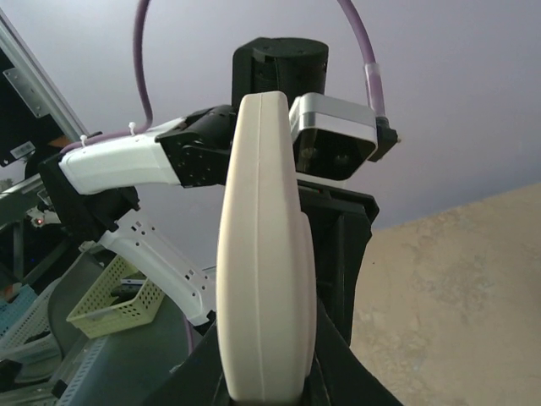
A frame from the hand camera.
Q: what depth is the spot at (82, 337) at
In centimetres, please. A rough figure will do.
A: 87 centimetres.
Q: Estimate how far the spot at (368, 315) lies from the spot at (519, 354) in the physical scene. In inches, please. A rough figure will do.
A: 8 inches.
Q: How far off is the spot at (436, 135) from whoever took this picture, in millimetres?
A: 669 millimetres.
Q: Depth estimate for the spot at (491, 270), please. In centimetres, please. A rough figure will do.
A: 53 centimetres.
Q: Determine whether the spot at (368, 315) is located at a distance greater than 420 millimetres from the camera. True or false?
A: True.
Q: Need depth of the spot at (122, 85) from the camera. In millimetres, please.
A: 691 millimetres.
